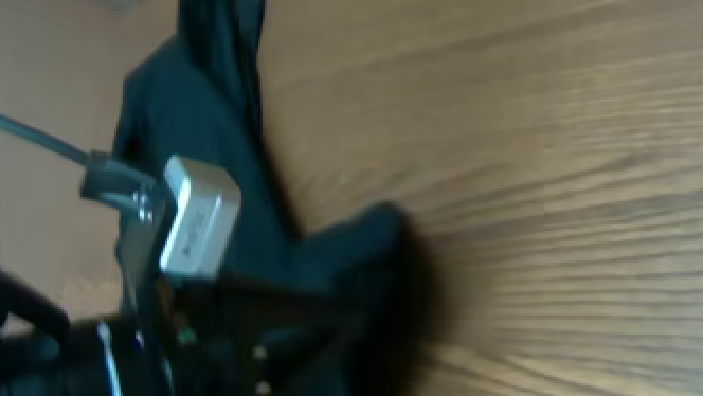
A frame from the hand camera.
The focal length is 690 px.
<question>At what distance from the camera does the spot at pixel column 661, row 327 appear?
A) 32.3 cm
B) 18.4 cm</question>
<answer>A)</answer>
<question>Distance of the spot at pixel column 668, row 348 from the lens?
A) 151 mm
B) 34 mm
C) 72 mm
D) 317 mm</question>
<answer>D)</answer>
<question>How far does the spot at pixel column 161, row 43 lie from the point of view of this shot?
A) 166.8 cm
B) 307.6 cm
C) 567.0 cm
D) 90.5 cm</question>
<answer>D)</answer>
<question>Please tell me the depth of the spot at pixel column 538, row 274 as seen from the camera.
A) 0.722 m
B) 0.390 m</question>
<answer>B)</answer>
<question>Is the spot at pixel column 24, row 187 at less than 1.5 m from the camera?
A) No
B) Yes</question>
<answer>B)</answer>
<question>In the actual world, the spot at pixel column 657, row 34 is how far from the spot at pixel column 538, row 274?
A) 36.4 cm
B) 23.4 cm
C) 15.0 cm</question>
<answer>C)</answer>
